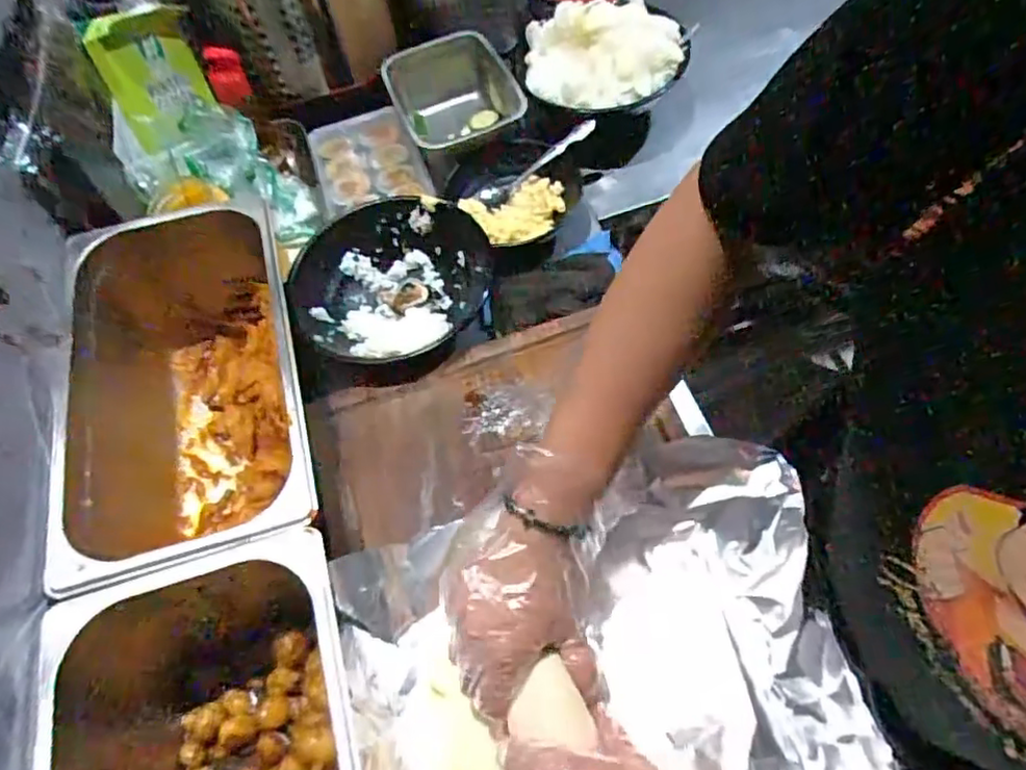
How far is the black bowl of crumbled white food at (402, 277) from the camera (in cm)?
63.6
